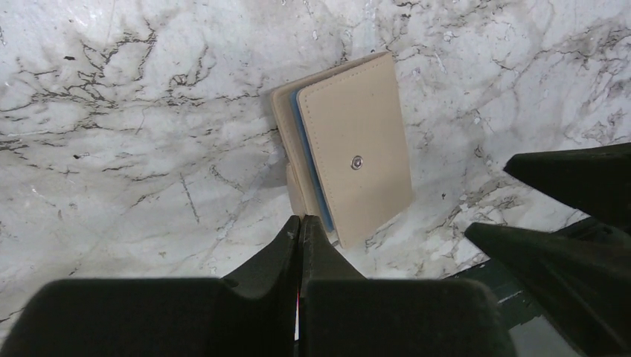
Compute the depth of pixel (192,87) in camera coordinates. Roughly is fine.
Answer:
16 centimeters
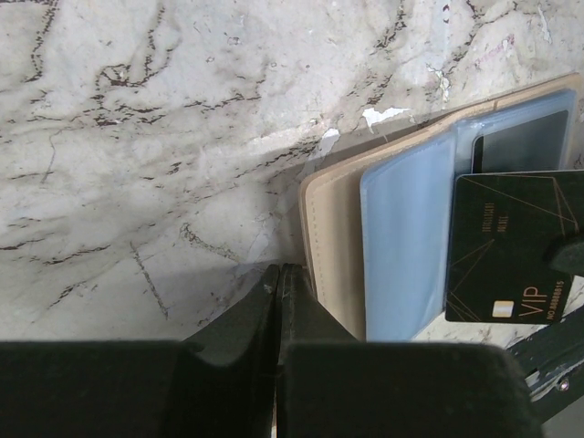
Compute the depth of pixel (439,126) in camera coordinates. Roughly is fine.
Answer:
15 centimeters
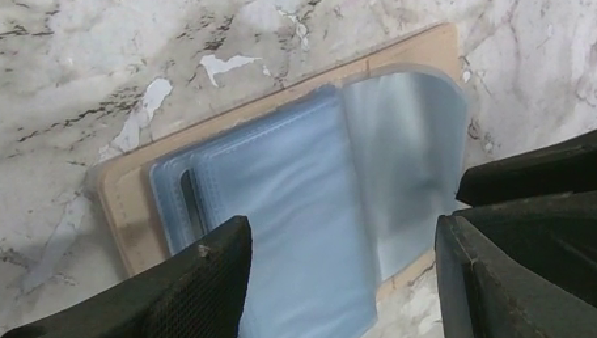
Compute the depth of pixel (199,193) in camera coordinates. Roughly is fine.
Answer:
16 centimeters
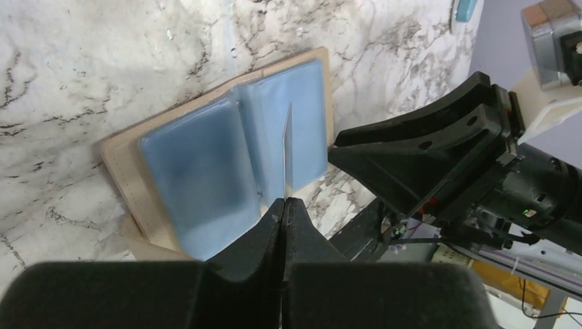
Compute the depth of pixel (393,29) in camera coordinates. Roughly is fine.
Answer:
33 centimeters
